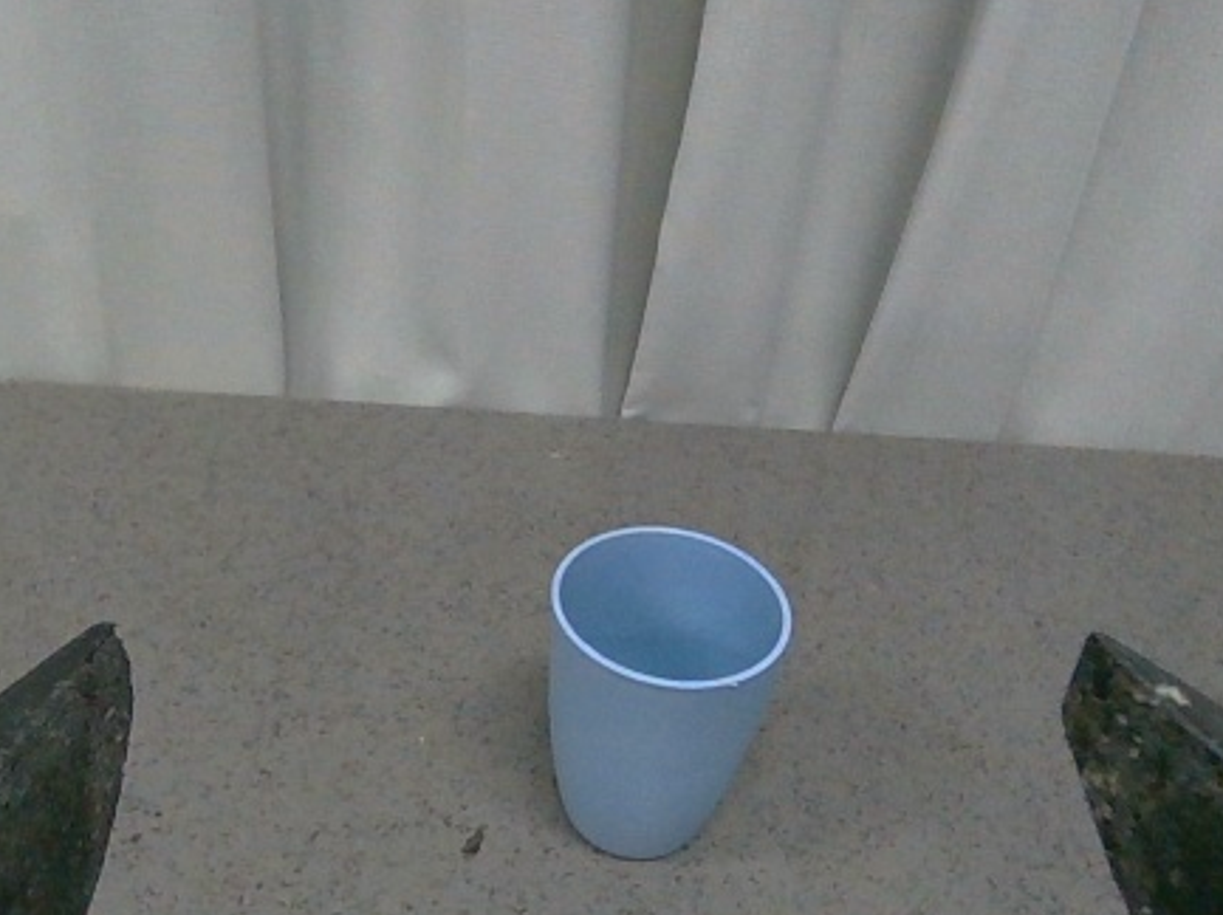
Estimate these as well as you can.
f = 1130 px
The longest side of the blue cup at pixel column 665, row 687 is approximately five inches.
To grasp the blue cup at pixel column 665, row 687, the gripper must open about three inches.
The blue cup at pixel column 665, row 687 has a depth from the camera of fourteen inches.
